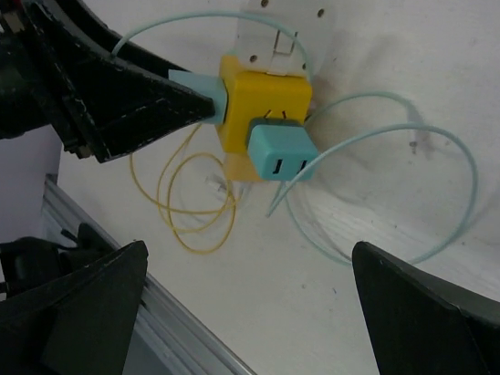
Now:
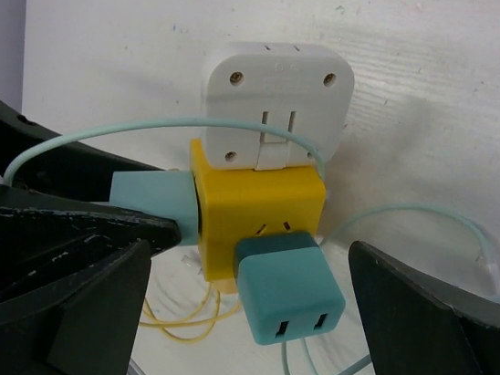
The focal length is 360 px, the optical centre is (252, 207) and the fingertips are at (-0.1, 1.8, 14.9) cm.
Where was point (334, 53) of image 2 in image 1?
out of view
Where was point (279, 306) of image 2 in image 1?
[277, 150]
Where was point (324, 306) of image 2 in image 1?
[305, 156]
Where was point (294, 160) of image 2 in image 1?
[293, 70]
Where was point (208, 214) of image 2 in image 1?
[233, 93]
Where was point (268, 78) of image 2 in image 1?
[284, 6]
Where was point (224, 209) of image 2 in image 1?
[246, 92]
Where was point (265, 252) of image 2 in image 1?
[269, 124]
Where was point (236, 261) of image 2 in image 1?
[249, 132]
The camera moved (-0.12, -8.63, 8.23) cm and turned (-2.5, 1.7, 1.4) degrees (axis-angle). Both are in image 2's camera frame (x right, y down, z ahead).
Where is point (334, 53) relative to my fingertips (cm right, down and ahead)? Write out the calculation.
Match in image 1: out of view, so can't triangulate
Estimated depth ≈ 14.0 cm
Right of the camera = (x − centre x) × depth ÷ focal length = (334 − 252) × 14.0 ÷ 360 = 3.2 cm
Down from the camera = (y − centre y) × depth ÷ focal length = (53 − 207) × 14.0 ÷ 360 = -6.0 cm
From the fingertips = (right, down, depth) − fingertips = (3.2, -6.0, 14.0) − (-0.1, 1.8, 14.9) = (3.3, -7.8, -0.9) cm
Between the fingers? no
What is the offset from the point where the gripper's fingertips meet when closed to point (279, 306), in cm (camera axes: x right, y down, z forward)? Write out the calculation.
Match in image 1: (277, 150)
Lens distortion: small
With the camera's turn undone = (277, 150) rotated by (2.5, -1.7, -1.4) degrees = (265, 133)
Disparity in y = 133 − 306 = -173 px
Pixels from centre = 133 − 207 = -74 px
Depth = (focal length × move down − pixels from centre × move ahead) ÷ disparity = (360 × (-8.63) − (-74) × 8.23) ÷ (-173) = (-3106.8 − (-609.02)) ÷ (-173) = -2497.78 ÷ (-173) = 14.4 cm
Right of the camera = (x − centre x) × depth ÷ focal length = (279 − 252) × 14.4 ÷ 360 = 1.1 cm
Down from the camera = (y − centre y) × depth ÷ focal length = (306 − 207) × 14.4 ÷ 360 = 4.0 cm
From the fingertips = (right, down, depth) − fingertips = (1.1, 4.0, 14.4) − (-0.1, 1.8, 14.9) = (1.2, 2.2, -0.5) cm
Between the fingers? maybe
